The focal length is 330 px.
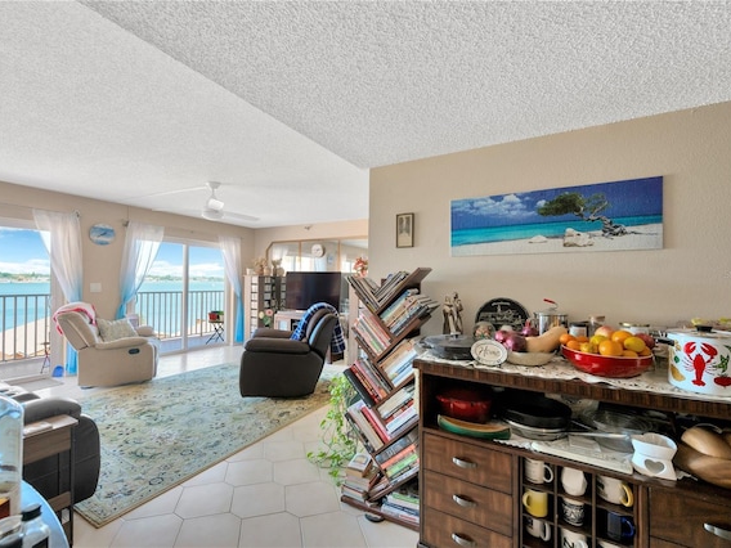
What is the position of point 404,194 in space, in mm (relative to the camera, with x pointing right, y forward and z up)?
(237, 2016, 483)

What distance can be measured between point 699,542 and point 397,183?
1874 millimetres

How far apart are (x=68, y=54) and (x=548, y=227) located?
90.8 inches

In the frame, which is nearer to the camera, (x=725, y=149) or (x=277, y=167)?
(x=725, y=149)

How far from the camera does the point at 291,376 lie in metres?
3.24

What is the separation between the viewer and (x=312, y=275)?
555 centimetres

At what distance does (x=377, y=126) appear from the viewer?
159 centimetres

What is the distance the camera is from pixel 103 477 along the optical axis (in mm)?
1894

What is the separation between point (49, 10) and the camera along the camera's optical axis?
1.16 metres

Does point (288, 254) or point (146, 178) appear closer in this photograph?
point (146, 178)

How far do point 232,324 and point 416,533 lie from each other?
5.30m

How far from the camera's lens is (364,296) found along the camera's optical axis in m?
1.74

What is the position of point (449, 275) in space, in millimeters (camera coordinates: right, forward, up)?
(476, 1882, -11)

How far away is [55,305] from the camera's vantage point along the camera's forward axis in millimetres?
3878

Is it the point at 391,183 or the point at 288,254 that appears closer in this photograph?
the point at 391,183

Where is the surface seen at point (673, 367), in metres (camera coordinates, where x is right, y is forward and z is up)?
(0.98, 1.07, -0.30)

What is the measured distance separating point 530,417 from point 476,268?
2.58ft

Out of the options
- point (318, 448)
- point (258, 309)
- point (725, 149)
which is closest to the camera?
point (725, 149)

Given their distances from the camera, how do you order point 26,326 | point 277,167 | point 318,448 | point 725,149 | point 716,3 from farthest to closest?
point 26,326 > point 277,167 > point 318,448 > point 725,149 > point 716,3

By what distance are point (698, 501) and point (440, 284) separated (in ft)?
4.02

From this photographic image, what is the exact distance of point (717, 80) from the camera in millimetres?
1231

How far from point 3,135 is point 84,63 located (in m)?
1.42

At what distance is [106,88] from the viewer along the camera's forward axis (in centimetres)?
163
